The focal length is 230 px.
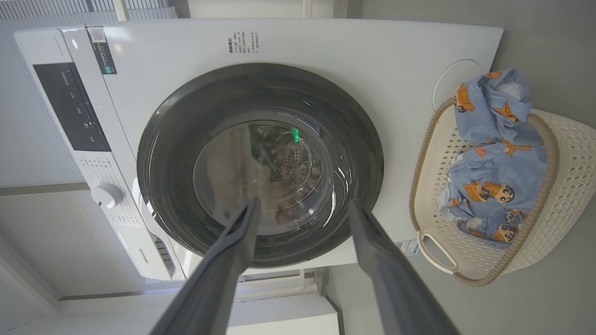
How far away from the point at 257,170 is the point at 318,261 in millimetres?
309

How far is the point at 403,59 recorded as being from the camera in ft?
1.274

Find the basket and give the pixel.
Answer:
[568,186]

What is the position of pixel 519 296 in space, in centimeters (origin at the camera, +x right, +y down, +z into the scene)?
(41.4, 23.5, 40.3)

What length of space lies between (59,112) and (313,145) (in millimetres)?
440

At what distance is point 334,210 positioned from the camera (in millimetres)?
517

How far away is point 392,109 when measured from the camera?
0.431m

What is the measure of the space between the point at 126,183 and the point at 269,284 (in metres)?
1.809

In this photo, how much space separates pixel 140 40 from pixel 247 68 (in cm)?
16.3

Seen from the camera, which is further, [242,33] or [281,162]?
[281,162]

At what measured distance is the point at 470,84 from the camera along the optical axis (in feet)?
0.940

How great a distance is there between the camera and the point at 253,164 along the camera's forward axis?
1.617 ft

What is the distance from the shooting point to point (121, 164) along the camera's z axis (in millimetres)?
413

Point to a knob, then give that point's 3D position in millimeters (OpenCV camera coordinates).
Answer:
(107,194), at (-360, 48, 429)

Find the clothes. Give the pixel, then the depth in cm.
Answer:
[498,177], 35.8 cm

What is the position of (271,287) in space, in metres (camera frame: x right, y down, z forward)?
(-0.221, 1.036, 1.994)

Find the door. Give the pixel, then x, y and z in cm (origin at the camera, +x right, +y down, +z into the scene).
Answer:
(261,163), at (-7.6, -1.1, 49.5)

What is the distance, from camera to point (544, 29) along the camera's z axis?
34.0 cm

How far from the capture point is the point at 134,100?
0.363 m

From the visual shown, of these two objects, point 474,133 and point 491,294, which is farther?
point 491,294
